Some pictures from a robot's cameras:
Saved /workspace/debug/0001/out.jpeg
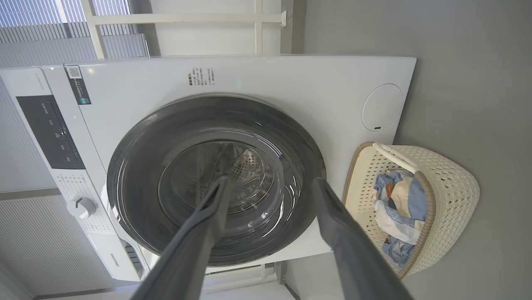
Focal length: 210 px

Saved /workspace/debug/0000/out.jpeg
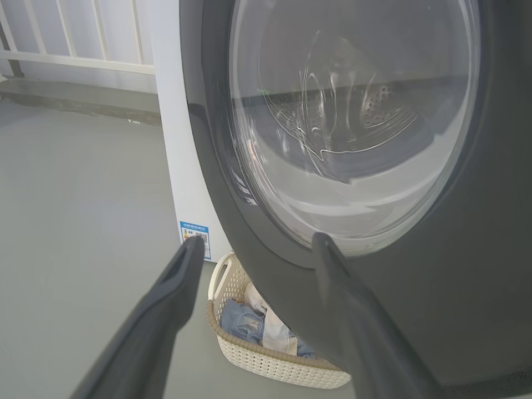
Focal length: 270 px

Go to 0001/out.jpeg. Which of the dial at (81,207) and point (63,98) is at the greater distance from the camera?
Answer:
The dial at (81,207).
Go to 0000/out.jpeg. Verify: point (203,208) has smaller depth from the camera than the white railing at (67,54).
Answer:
Yes.
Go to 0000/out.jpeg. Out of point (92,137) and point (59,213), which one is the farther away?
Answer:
Point (92,137).
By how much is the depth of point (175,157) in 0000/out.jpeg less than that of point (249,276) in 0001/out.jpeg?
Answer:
44.0 inches.
